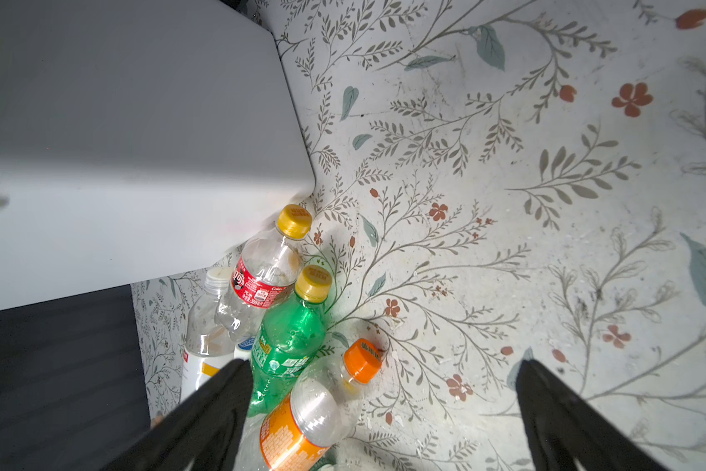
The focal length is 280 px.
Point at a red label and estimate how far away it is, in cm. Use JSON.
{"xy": [259, 295], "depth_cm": 27.1}
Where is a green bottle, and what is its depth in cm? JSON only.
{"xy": [289, 340], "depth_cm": 24.7}
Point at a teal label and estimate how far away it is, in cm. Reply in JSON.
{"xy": [278, 364], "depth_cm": 25.1}
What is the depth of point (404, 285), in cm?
23.9
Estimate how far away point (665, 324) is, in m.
0.15
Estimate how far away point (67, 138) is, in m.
0.15
